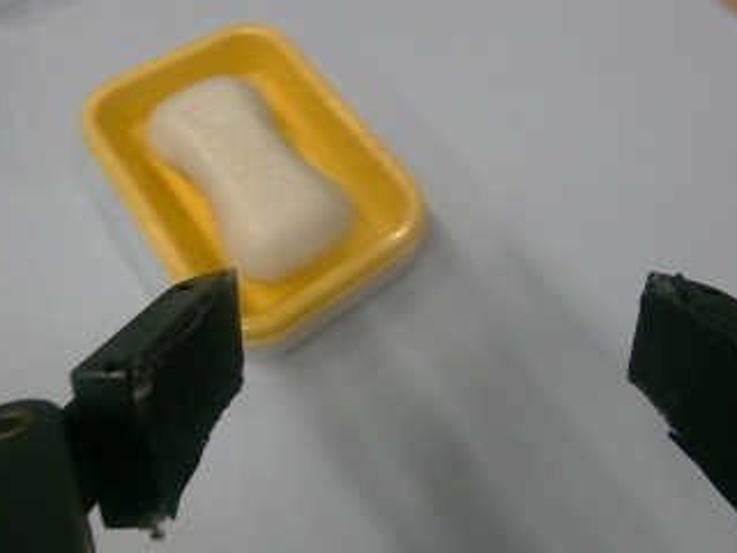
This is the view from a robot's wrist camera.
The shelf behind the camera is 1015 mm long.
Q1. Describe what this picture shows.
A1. A white bar of soap sits in a yellow dish on a pale surface, with two dark gripper fingers in the foreground.

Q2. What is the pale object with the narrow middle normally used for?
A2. Washing hands or the body

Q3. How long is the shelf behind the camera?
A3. The shelf is 1015 mm long.

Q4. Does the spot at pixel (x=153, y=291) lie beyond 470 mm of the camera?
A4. No.

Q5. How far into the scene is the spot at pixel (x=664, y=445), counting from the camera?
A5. The spot at pixel (x=664, y=445) sits about 190 mm away.

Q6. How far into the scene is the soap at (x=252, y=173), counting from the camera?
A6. Around 182 mm.

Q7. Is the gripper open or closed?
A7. The gripper is open.

